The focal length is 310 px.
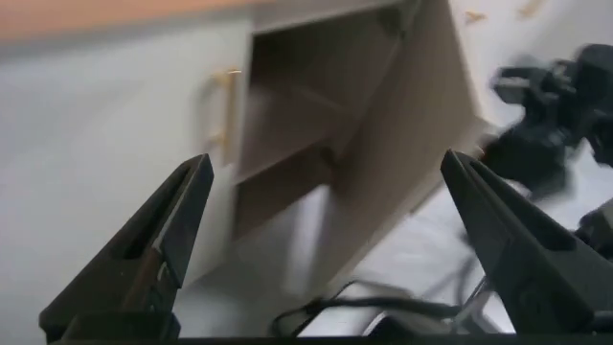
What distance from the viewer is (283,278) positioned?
905 millimetres

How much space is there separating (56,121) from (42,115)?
0.014 meters

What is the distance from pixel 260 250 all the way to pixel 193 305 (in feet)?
0.761

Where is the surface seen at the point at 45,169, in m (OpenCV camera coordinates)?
(-0.293, -0.009, 0.346)

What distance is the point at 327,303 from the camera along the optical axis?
2.138 ft

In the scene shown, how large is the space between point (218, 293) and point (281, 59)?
65.9 centimetres

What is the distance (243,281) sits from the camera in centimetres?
87.9

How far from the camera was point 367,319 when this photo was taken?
2.182 ft

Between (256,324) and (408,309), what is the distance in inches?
15.53

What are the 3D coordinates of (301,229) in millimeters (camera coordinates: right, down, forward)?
(-17, 168, 1005)

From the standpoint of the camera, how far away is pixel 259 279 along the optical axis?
2.930 ft

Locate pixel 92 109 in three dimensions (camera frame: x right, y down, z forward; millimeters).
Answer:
(-238, -75, 344)

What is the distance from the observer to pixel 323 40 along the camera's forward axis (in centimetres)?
74.6

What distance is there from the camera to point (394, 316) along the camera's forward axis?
667mm

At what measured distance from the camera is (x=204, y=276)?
2.810 ft

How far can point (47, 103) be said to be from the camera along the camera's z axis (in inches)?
12.20
